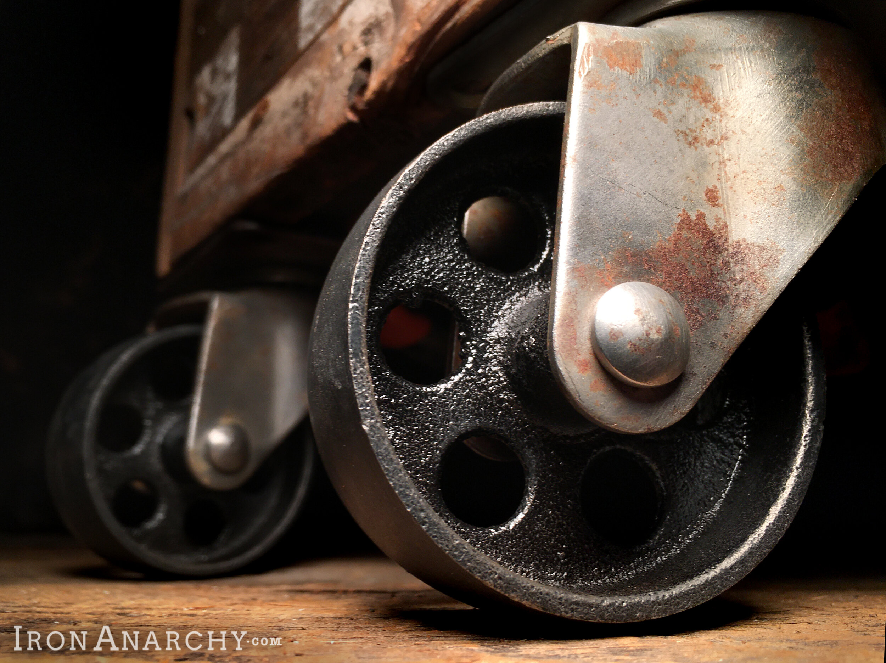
Which of the two, the wheel rim at column 520, row 405 or the blurred background caster wheel at column 154, row 473, is further from the camera?
the blurred background caster wheel
Set the gripper width for the wheel rim at column 520, row 405: how wide is it? (in centimetres)
10.3 cm
How wide is the axle bolt on wheel at column 640, row 334 where the fingers would close on it? (in centimetres)
2.0 cm
From the camera, how far is the axle bolt on wheel at column 640, row 334? (in centimetres)
21.2 cm
